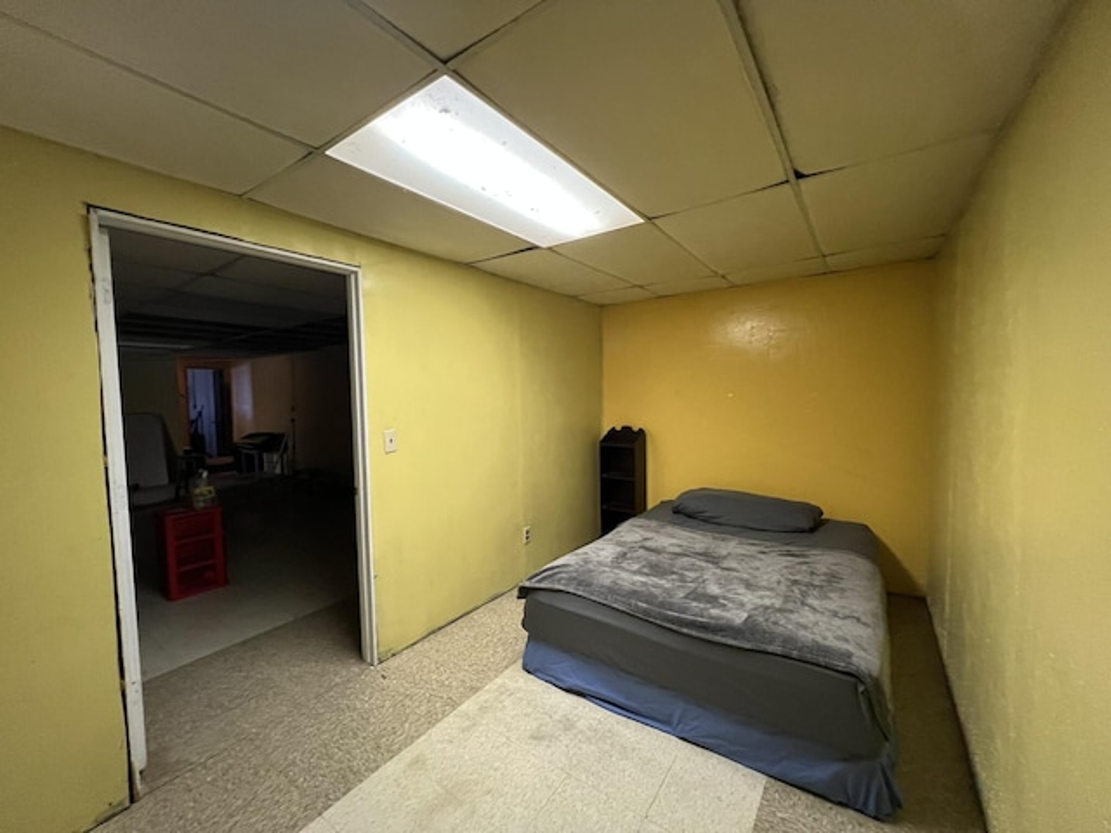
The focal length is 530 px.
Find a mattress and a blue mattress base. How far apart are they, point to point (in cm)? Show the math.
Mattress: at (726, 684), depth ≈ 169.3 cm
Blue mattress base: at (724, 731), depth ≈ 170.1 cm
Difference in the image plane ≈ 15.5 cm
Depth difference = 170.1 - 169.3 = 0.8 cm
Straight-line distance = √(difference in the image plane² + depth difference²) = √(15.5² + 0.8²) = 15.5 cm
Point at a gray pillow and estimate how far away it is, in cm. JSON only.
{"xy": [749, 511], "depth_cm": 275.5}
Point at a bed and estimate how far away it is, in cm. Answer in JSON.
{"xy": [731, 639], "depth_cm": 171.0}
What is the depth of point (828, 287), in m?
2.848
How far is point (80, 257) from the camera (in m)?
1.459
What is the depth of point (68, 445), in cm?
144.6
